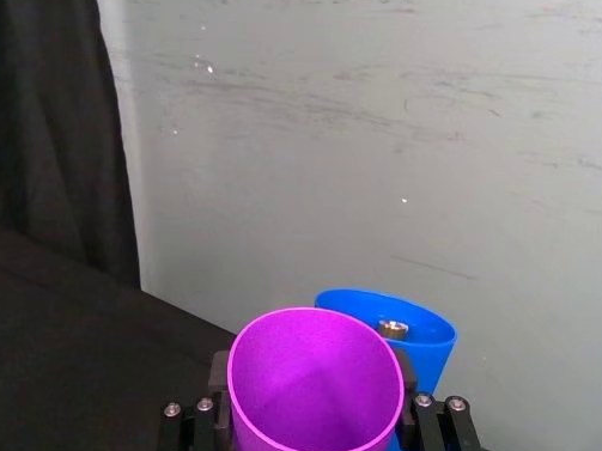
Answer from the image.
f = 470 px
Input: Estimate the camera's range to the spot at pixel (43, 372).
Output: The spot at pixel (43, 372) lies at roughly 41.0 centimetres from the camera.
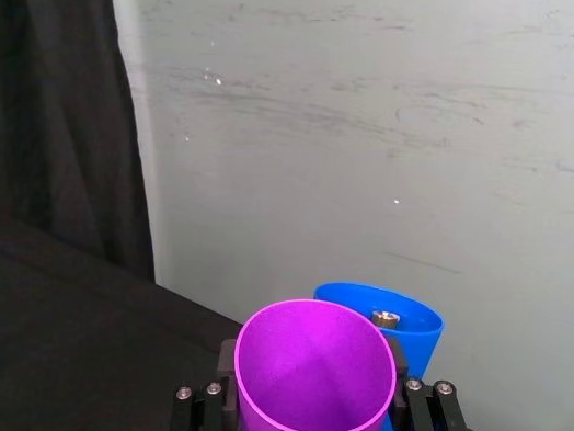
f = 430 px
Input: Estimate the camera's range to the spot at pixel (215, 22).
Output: The spot at pixel (215, 22) lies at roughly 66.6 centimetres from the camera.
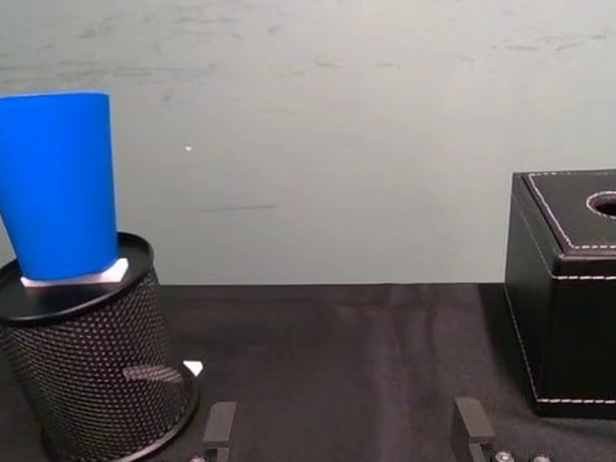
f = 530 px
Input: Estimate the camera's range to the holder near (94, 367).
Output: The holder near (94, 367) lies at roughly 23.8 centimetres from the camera.
